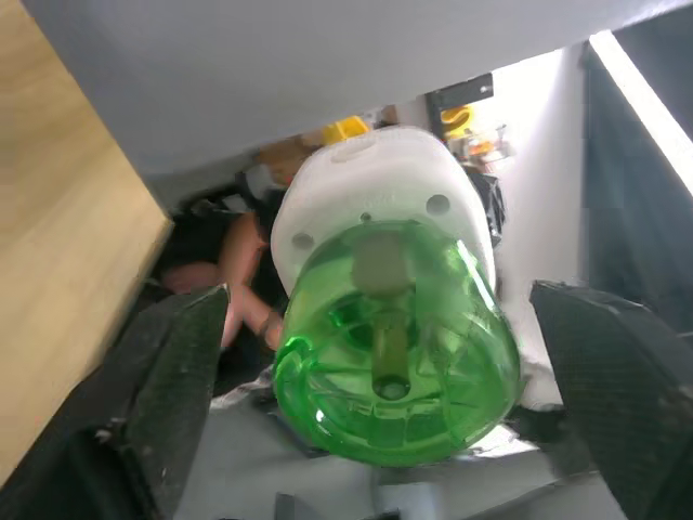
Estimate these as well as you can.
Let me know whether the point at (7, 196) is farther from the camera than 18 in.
No.
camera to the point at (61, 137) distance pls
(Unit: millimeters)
372
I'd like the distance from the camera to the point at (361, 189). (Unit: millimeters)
104
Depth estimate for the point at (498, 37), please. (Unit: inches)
25.2
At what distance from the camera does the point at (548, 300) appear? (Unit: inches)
3.3
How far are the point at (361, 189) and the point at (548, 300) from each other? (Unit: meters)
0.049
